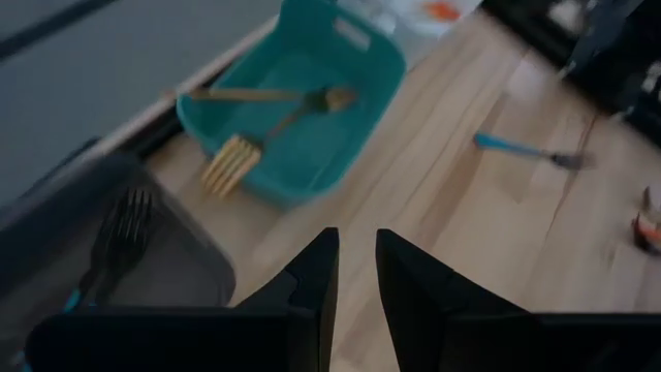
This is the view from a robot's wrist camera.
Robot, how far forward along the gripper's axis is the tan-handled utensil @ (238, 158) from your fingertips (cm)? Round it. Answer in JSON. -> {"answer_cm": 15}
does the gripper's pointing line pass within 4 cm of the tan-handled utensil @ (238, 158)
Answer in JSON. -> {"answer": false}
